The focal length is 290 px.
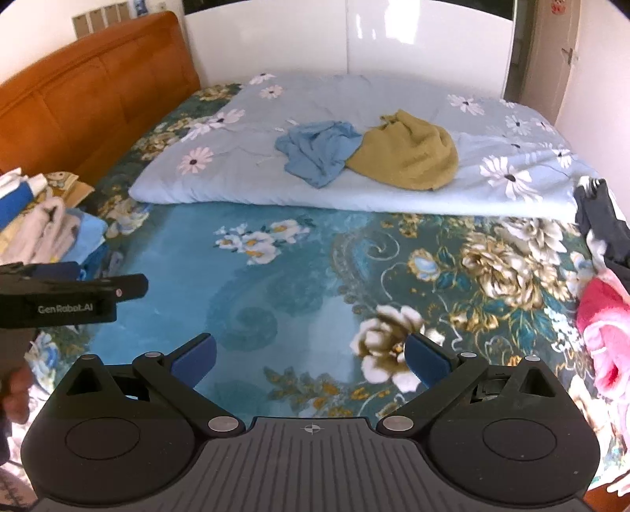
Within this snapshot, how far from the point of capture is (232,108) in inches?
45.28

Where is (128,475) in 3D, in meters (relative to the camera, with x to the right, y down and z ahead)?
(-0.033, 0.037, 0.035)

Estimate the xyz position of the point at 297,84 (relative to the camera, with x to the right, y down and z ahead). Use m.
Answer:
(-0.070, -0.927, 1.274)

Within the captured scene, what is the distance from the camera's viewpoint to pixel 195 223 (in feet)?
2.42

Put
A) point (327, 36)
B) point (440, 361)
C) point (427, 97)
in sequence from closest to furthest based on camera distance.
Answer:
point (440, 361), point (427, 97), point (327, 36)

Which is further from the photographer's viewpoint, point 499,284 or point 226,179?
point 226,179

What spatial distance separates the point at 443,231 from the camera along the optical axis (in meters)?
0.65

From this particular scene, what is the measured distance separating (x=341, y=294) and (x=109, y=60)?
1384mm

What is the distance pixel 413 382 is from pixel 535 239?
0.53m

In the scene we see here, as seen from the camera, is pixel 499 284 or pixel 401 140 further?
pixel 401 140

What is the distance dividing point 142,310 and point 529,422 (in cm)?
67.8

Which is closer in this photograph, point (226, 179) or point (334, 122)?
point (226, 179)

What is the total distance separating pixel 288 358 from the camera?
493 millimetres

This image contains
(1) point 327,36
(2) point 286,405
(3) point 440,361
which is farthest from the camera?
(1) point 327,36

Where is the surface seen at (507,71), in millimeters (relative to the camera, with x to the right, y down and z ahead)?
(1234, -1253, 1228)

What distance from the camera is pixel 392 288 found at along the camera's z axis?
564 mm

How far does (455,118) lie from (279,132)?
0.72m

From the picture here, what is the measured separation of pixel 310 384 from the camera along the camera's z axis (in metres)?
0.46

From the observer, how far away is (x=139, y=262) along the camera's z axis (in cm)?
66.9

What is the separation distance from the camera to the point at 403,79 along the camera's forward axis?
50.47 inches

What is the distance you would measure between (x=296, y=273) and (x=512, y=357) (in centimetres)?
46.2

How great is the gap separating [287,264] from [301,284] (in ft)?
0.20

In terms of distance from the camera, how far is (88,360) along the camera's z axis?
0.239 ft
